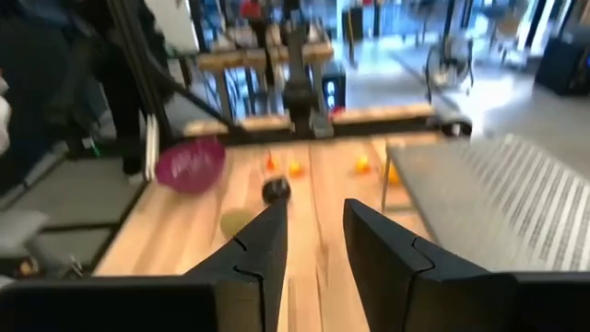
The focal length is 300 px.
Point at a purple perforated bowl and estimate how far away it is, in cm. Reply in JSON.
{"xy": [189, 166], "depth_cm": 66.9}
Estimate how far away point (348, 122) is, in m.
0.846
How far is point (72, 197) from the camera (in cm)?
201.6
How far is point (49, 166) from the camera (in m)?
2.419
